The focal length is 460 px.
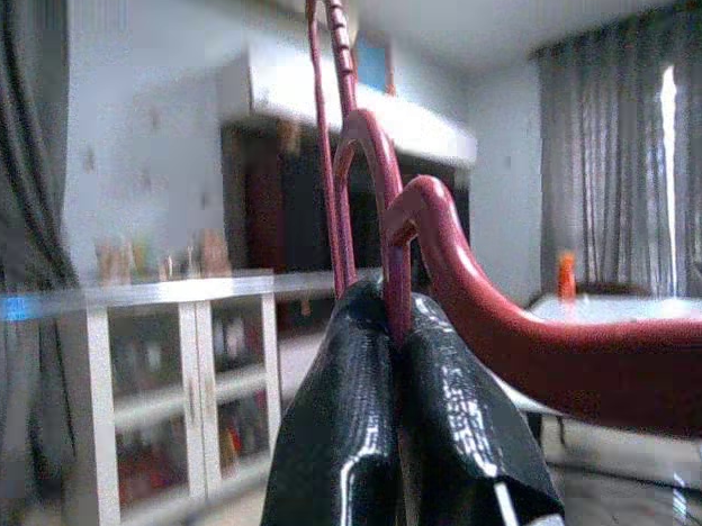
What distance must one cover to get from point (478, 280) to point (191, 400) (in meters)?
1.555

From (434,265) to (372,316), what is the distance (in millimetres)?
17

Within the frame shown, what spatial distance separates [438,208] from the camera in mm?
69

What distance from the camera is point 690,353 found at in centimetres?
6.2

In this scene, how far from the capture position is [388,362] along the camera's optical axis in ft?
0.228

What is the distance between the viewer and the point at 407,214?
73mm

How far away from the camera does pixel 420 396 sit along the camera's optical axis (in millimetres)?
64

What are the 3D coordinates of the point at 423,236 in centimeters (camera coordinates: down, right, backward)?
(-0.4, 1.1, -6.8)

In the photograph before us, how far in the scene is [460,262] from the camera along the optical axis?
63 millimetres

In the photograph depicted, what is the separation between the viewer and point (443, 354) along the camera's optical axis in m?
0.067

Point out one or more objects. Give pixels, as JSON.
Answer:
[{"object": "red hanger", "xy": [529, 332]}]

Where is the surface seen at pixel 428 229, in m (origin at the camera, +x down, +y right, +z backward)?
(-0.005, 0.011, -0.068)

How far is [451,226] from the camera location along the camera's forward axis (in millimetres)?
67
